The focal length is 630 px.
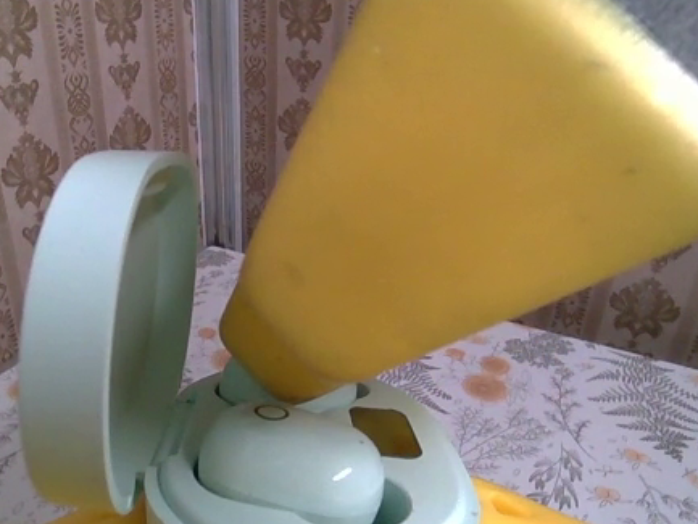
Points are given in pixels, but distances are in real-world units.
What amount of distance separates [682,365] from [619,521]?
314 millimetres

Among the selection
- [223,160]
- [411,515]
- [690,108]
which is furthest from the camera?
[223,160]

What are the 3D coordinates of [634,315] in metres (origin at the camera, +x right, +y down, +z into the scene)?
(0.308, 0.058, 0.706)

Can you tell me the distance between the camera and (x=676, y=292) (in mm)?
679

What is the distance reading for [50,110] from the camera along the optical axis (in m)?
0.591

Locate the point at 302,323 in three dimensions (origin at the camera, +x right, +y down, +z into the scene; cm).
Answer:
(-0.4, 0.6, 5.7)

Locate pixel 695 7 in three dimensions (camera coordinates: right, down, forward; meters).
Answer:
(0.023, -0.017, 0.044)

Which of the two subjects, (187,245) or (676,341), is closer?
(187,245)

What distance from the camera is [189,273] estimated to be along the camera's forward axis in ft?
0.325

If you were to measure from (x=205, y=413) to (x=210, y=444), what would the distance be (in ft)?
0.042

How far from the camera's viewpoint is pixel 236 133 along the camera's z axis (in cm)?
82.2

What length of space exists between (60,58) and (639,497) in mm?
627

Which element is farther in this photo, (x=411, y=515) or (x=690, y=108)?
(x=411, y=515)

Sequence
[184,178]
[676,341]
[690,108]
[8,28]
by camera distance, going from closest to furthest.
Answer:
[690,108] < [184,178] < [8,28] < [676,341]

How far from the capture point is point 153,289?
93 mm

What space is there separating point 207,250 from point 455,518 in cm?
77.5

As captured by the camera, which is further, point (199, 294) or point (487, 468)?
point (199, 294)

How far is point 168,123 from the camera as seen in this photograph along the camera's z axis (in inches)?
29.79

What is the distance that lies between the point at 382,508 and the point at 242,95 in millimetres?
788

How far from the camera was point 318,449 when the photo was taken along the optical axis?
0.065m

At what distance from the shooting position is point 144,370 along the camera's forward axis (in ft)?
0.293

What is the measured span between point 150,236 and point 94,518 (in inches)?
1.52

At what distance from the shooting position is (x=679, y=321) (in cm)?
68.8
